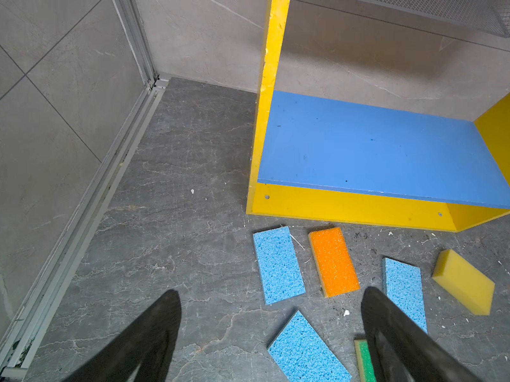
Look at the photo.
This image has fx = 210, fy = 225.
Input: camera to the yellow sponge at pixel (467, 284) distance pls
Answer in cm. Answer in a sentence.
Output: It's roughly 42.6 centimetres from the lens.
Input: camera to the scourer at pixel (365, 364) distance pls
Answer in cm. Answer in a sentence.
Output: It's roughly 34.7 centimetres from the lens.
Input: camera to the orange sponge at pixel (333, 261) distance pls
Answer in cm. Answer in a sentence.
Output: It's roughly 41.6 centimetres from the lens.
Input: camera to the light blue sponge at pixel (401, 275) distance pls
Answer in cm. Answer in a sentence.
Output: It's roughly 43.1 centimetres from the lens.
